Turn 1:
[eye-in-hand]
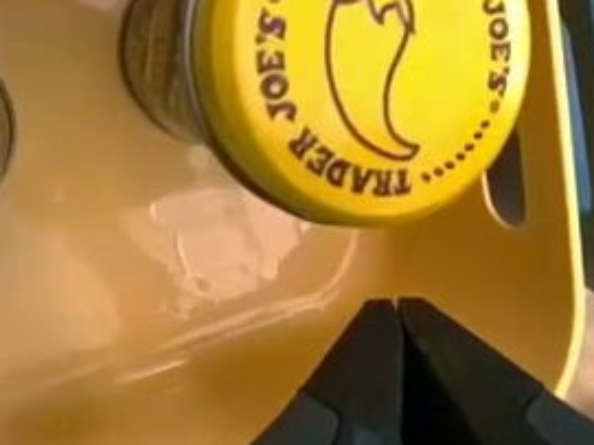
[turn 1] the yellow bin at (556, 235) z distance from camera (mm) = 157
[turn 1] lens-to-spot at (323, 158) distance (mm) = 96
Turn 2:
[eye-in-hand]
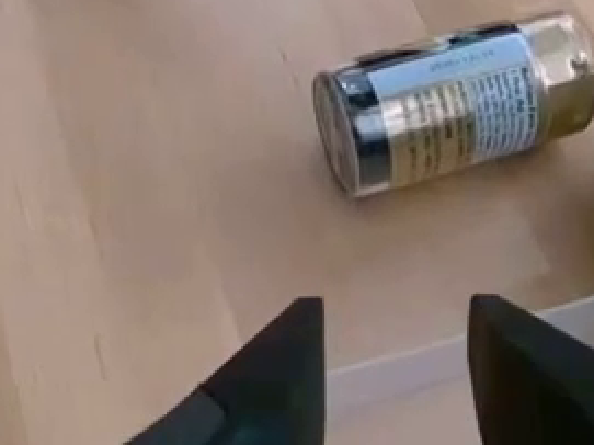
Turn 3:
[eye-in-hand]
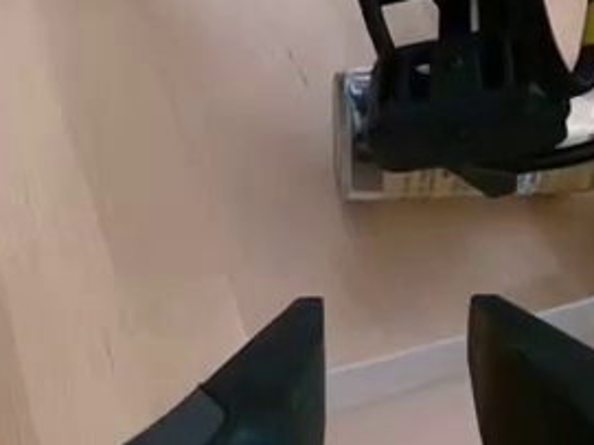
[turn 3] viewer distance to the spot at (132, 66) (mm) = 357
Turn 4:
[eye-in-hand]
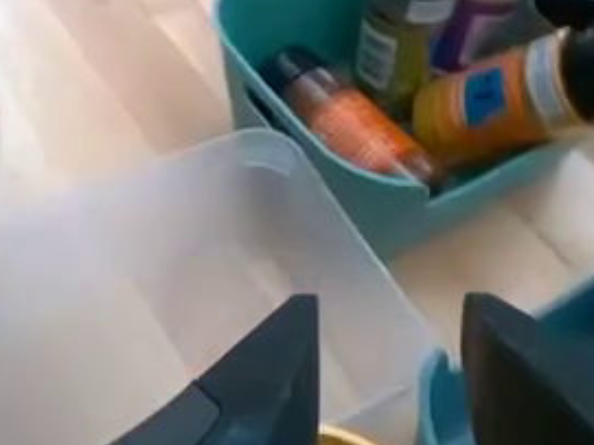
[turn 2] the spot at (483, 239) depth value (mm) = 325
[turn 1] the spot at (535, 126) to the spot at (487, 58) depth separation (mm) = 51
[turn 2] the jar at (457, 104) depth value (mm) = 287
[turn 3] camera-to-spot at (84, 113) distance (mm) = 348
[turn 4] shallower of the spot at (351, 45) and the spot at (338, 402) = spot at (338, 402)
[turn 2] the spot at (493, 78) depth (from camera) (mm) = 287
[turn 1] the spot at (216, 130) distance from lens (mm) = 96
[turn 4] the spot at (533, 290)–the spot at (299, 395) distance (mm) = 295
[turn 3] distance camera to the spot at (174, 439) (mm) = 66
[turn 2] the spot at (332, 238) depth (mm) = 326
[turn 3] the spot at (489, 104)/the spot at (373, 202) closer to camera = spot at (489, 104)
